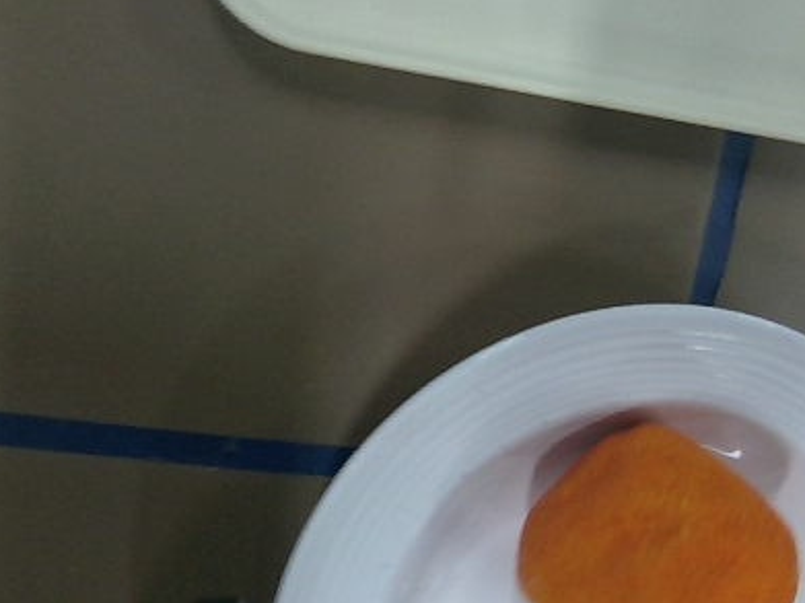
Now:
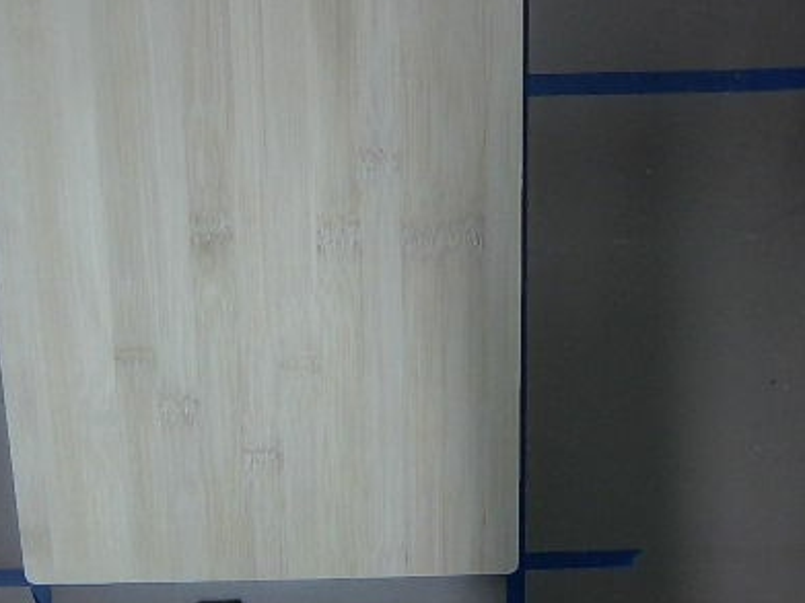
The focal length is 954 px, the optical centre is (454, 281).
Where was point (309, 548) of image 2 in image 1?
out of view
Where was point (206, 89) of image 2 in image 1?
out of view
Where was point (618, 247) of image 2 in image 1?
out of view
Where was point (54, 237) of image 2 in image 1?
out of view
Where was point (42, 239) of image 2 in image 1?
out of view
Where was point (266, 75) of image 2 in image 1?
out of view
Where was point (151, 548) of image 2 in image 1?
out of view
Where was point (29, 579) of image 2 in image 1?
out of view
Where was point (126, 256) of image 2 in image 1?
out of view
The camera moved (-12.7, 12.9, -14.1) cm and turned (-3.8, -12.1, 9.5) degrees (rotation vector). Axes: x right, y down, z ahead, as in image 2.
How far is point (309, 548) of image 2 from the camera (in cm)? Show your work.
In image 1: out of view, so can't triangulate
Estimated depth ≈ 46.9 cm
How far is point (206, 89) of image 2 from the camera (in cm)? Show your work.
In image 1: out of view, so can't triangulate
Estimated depth ≈ 41.8 cm
